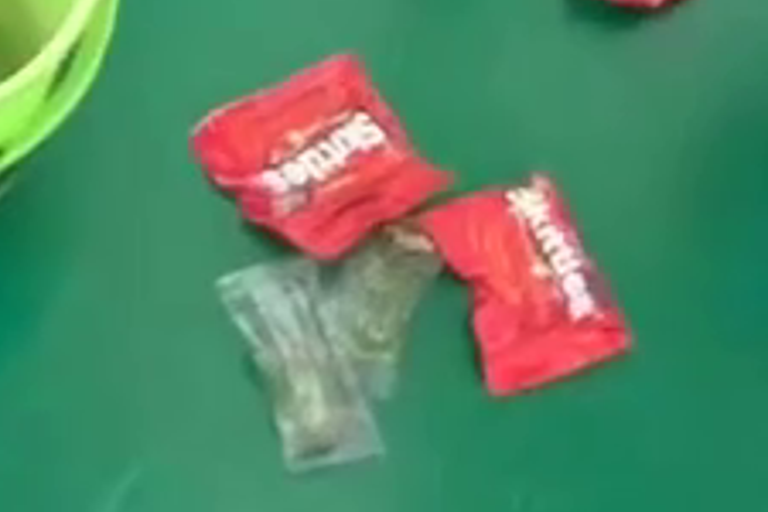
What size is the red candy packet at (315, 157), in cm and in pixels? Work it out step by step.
Real size ≈ 6.8 cm
Endpoints: (267, 90), (367, 229)
Apparent size = sqrt((367 - 267)^2 + (229 - 90)^2) = 171 px
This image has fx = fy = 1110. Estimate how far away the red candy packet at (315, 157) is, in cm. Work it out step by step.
Distance = focal length * real size / apparent size = 1110 * 6.8 / 171 = 44.1 cm
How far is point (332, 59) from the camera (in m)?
0.44
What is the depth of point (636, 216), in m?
0.47
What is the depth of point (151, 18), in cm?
42.9
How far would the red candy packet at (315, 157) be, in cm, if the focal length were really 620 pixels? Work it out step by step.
Distance = focal length * real size / apparent size = 620 * 6.8 / 171 = 24.7 cm
